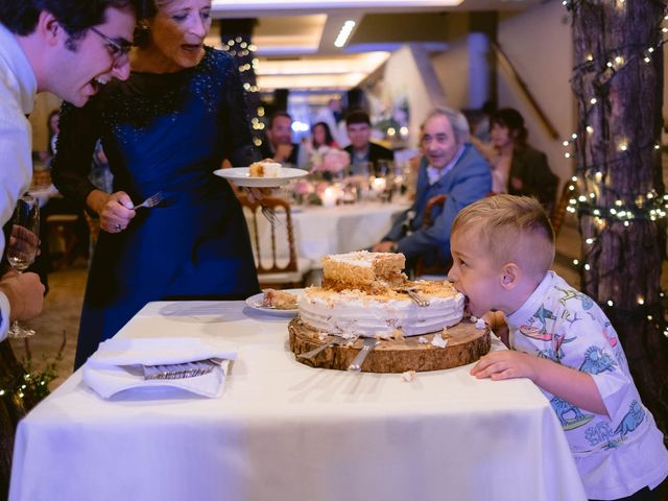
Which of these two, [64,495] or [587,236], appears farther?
[587,236]

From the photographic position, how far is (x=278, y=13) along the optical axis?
9781mm

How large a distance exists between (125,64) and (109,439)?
0.78 m

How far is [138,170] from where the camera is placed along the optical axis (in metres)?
2.62

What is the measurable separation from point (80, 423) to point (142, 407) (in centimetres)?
11

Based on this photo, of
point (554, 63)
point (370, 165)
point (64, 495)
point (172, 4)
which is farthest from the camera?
point (554, 63)

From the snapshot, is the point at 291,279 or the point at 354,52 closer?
the point at 291,279

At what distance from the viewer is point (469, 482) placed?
1.46 metres

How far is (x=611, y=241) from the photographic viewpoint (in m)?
3.21

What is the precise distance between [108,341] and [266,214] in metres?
1.18

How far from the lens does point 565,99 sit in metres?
10.6

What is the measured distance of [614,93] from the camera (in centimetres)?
307

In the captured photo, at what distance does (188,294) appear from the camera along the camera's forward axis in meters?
2.62

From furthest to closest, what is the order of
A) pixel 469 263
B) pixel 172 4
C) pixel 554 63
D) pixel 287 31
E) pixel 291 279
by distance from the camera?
pixel 287 31 > pixel 554 63 > pixel 291 279 > pixel 172 4 > pixel 469 263

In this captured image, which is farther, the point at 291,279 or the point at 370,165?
the point at 370,165

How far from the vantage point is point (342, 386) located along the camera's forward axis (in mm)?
1556

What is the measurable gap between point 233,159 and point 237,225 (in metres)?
0.23

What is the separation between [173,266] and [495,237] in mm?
1215

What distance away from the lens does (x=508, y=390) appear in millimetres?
1514

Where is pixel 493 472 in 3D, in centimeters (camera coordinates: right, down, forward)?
(29, 40, 146)

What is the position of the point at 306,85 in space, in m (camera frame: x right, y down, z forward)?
(-0.84, -5.04, 24.45)

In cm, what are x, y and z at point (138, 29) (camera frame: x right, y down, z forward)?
(-54, -61, 221)

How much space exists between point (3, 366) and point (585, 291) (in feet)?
7.55
